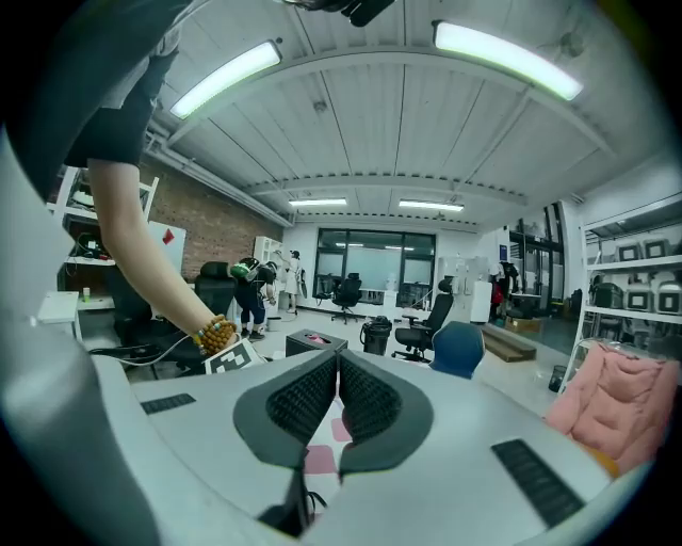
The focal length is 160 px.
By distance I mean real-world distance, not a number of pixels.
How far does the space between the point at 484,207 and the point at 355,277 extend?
3641 millimetres

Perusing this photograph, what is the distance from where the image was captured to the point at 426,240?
4.38 metres

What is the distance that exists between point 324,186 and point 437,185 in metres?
2.02

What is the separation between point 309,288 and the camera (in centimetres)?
480.3

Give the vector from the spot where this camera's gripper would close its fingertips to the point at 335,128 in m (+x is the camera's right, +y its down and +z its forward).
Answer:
(-0.047, -1.868, 1.553)

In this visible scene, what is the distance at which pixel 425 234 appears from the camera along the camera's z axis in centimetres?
438.6

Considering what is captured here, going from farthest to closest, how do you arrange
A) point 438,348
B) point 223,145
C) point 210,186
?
1. point 210,186
2. point 223,145
3. point 438,348

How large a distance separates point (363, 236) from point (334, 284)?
5.518 ft

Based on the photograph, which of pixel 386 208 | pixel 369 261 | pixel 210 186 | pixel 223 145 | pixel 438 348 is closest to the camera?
pixel 438 348

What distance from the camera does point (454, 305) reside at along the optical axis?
11.673 ft

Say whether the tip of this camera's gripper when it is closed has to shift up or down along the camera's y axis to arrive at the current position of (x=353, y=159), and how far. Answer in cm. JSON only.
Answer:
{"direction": "up", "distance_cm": 181.8}

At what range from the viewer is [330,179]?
2.75 m

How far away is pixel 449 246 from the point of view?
4068 millimetres

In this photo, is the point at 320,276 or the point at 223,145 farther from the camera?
the point at 320,276

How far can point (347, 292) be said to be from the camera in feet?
13.47

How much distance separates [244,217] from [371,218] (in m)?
3.39

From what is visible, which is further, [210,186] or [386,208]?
[386,208]

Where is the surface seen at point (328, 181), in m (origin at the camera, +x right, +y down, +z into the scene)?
(-0.196, -1.650, 2.756)

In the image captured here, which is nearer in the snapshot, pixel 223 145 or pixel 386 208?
pixel 223 145

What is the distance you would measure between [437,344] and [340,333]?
2150mm

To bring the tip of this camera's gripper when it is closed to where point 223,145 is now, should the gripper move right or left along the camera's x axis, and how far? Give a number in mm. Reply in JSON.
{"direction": "left", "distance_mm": 1821}

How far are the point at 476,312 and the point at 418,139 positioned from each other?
422.4 cm

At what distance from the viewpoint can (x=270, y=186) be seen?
9.971 feet

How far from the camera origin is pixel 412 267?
4462mm

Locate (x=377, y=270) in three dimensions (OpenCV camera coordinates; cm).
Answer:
(112.0, -2.3, 463.2)

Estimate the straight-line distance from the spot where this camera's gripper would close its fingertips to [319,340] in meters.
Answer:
0.52

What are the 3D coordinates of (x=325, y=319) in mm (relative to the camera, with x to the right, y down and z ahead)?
(-353, 1230, 4006)
